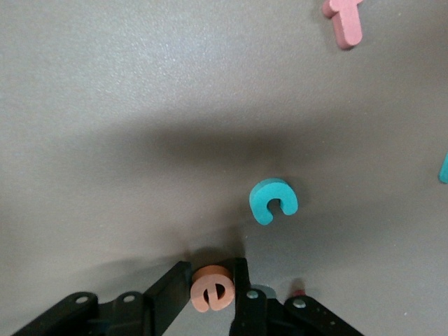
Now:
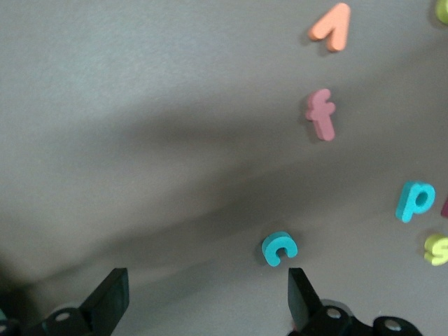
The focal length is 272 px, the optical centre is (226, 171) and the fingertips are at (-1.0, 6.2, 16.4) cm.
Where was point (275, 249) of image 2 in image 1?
[266, 200]
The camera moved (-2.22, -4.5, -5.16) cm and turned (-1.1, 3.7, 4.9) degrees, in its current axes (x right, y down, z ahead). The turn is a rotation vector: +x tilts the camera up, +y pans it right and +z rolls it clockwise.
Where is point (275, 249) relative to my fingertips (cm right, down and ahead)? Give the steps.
Same point in image 1: (266, 200)
Lens distortion: small
Without the rotation = (266, 200) rotated by (1.1, -3.7, -4.9) degrees = (250, 192)
Disparity in y = 192 - 249 = -57 px
Pixels from centre = 192 - 171 = 21 px
Depth = (focal length * move down - pixels from centre * move ahead) / disparity = (272 * (-4.5) - 21 * (-5.16)) / (-57) = (-1224 - (-108.36)) / (-57) = -1115.64 / (-57) = 19.6 cm
Right of the camera = (x - centre x) * depth / focal length = (275 - 226) * 19.6 / 272 = 3.5 cm
Down from the camera = (y - centre y) * depth / focal length = (249 - 171) * 19.6 / 272 = 5.6 cm
From the fingertips = (right, down, depth) - fingertips = (3.5, 5.6, 19.6) - (-1.0, 6.2, 16.4) = (4.5, -0.6, 3.2) cm
Between the fingers? no
